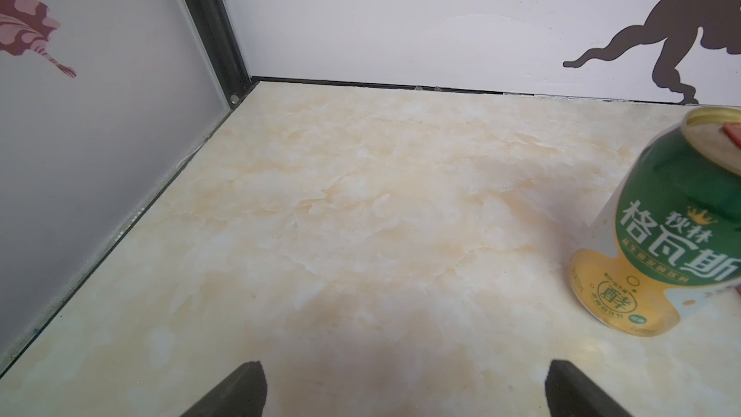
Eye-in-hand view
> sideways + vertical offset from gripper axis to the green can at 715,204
Right by 12 cm and up by 4 cm.
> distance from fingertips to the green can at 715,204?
14 cm.
